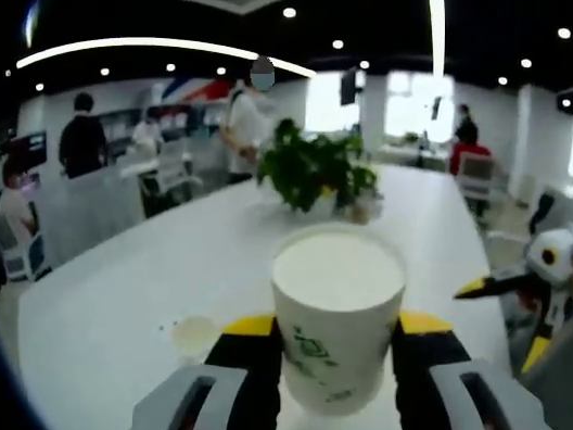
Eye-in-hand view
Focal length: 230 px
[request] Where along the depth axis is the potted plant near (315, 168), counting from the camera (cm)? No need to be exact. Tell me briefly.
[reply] Roughly 62 cm from the viewpoint.
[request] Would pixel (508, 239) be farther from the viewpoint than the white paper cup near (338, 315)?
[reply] yes
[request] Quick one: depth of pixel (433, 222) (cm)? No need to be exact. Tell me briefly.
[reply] Around 72 cm.
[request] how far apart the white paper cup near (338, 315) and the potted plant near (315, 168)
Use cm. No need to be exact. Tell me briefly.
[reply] About 57 cm apart.
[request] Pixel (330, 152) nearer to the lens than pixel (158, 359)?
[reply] no
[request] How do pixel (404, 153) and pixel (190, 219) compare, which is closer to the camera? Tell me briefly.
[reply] That's pixel (190, 219).
